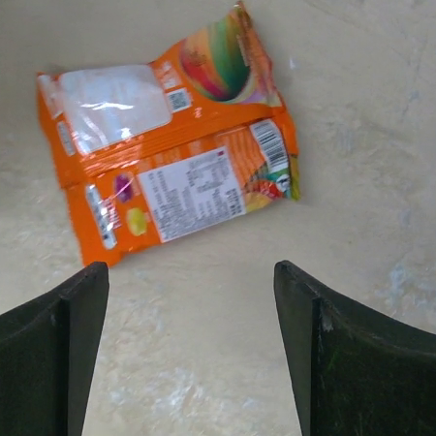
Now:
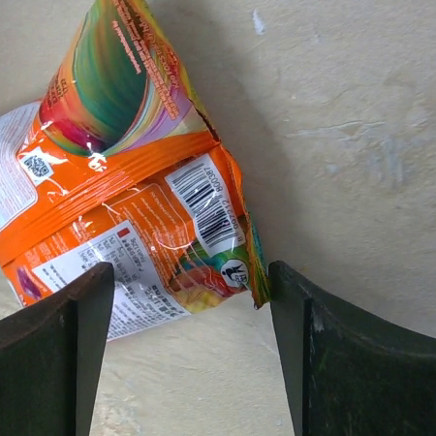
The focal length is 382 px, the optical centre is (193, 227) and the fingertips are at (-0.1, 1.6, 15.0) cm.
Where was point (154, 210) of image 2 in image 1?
[242, 142]
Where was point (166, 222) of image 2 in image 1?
[247, 150]
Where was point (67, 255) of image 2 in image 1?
[178, 163]
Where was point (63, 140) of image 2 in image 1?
[201, 88]
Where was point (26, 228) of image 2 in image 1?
[147, 141]
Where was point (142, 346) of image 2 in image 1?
[177, 253]
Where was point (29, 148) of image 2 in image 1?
[175, 88]
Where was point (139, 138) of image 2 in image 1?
[244, 99]
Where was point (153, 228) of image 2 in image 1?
[239, 153]
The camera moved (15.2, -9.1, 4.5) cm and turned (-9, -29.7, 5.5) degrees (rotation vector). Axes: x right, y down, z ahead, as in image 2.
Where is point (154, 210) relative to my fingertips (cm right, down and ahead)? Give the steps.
Same point in image 1: (242, 142)
Lens distortion: small
With the camera's turn undone = (242, 142) rotated by (9, 29.7, -5.5) degrees = (476, 28)
Disparity in x = 476 - 154 = 322 px
Pixels from centre = 476 - 193 = 283 px
Depth = (focal length · move right - pixels from centre · move ahead) / disparity = (382 · 15.2 - 283 · 4.5) / 322 = (5806.4 - 1273.5) / 322 = 4532.9 / 322 = 14.1 cm
Right of the camera = (x - centre x) · depth / focal length = (154 - 193) · 14.1 / 382 = -1.4 cm
Down from the camera = (y - centre y) · depth / focal length = (210 - 227) · 14.1 / 382 = -0.6 cm
Offset = (right, down, depth) - fingertips = (-1.4, -0.6, 14.1) - (-0.1, 1.6, 15.0) = (-1.3, -2.2, -0.9) cm
Between the fingers? no
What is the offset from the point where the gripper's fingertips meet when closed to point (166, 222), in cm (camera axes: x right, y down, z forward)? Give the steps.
Same point in image 1: (247, 150)
Lens distortion: small
With the camera's turn undone = (247, 150) rotated by (9, 29.7, -5.5) degrees = (485, 37)
Disparity in x = 485 - 166 = 319 px
Pixels from centre = 485 - 193 = 292 px
Depth = (focal length · move right - pixels from centre · move ahead) / disparity = (382 · 15.2 - 292 · 4.5) / 319 = (5806.4 - 1314) / 319 = 4492.4 / 319 = 14.1 cm
Right of the camera = (x - centre x) · depth / focal length = (166 - 193) · 14.1 / 382 = -1.0 cm
Down from the camera = (y - centre y) · depth / focal length = (222 - 227) · 14.1 / 382 = -0.2 cm
Offset = (right, down, depth) - fingertips = (-1.0, -0.2, 14.1) - (-0.1, 1.6, 15.0) = (-0.9, -1.8, -0.9) cm
Between the fingers? maybe
